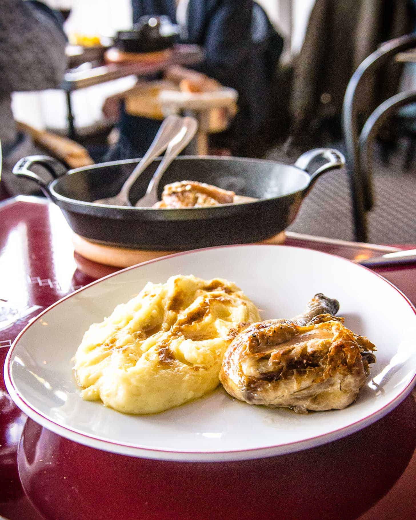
What's the z-distance of the black cast iron pan at (185, 221) from the camera?
A) 0.71 m
B) 0.40 m
=> A
Let me know whether the metal serving spoon at (168, 159) is farther from the camera than 2 m.
A) No
B) Yes
=> A
How far from the camera would you say the mashed potato is?
A) 0.07 m
B) 0.14 m
C) 0.58 m
D) 0.29 m
=> C
Looking at this photo, would you say pixel (13, 362) is nearer to the camera than pixel (213, 218)?
A) Yes
B) No
=> A
Would pixel (229, 317) be more than 0.3 m from the camera in this shot?
A) Yes
B) No
=> A
How far apart, point to point, are the mashed potato at (163, 344) and the metal serving spoon at (168, 159)?
A) 0.33 m
B) 0.55 m
=> A
Estimate the distance between the camera and pixel (236, 166).
A) 0.47 m
B) 0.87 m
=> B
